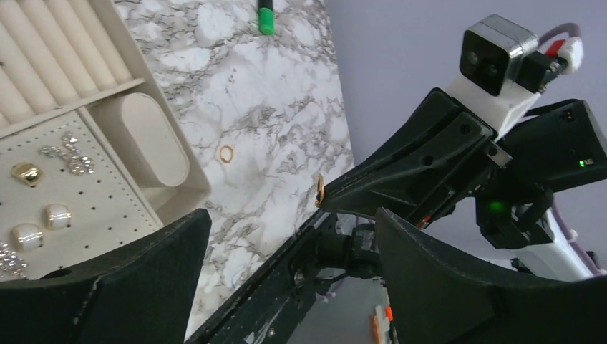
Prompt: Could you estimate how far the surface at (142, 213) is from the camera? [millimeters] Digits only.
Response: 216

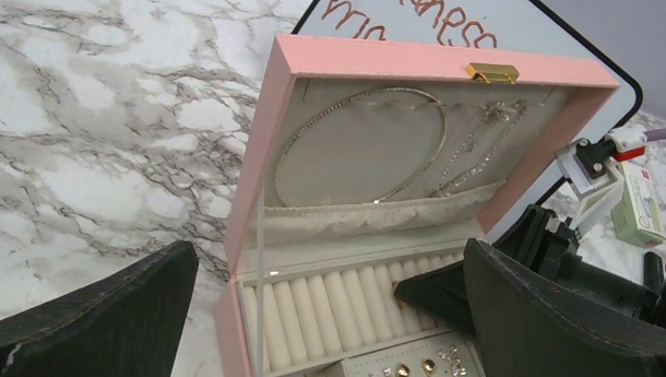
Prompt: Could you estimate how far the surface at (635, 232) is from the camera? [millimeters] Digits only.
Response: 588

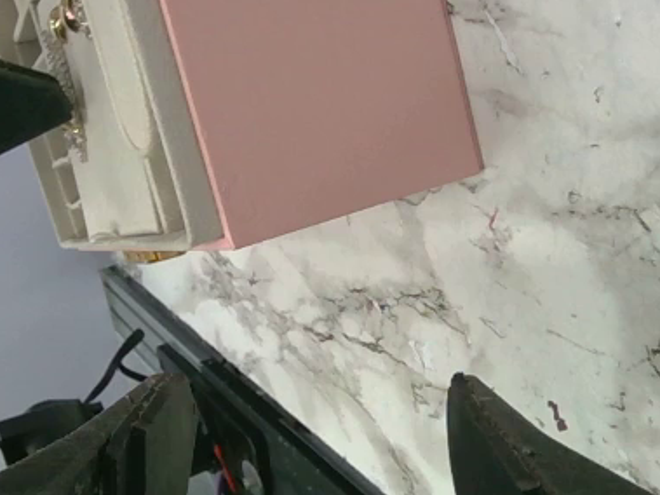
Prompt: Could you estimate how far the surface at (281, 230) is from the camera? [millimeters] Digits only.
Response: 184

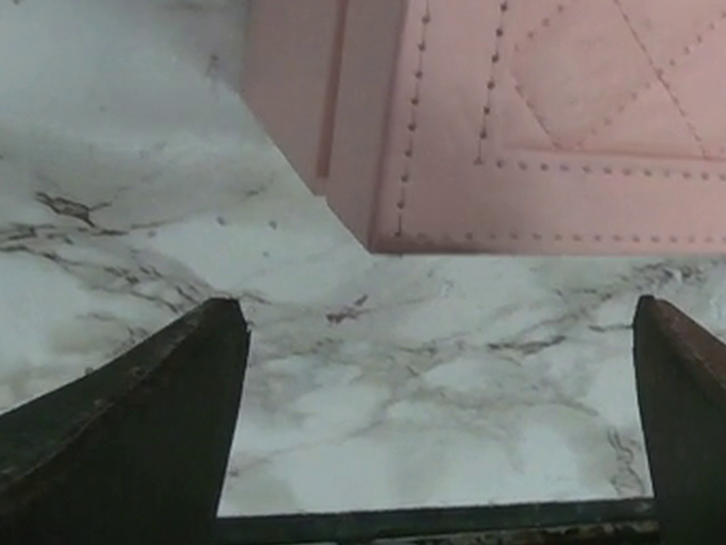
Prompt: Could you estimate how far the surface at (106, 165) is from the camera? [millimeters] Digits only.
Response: 250

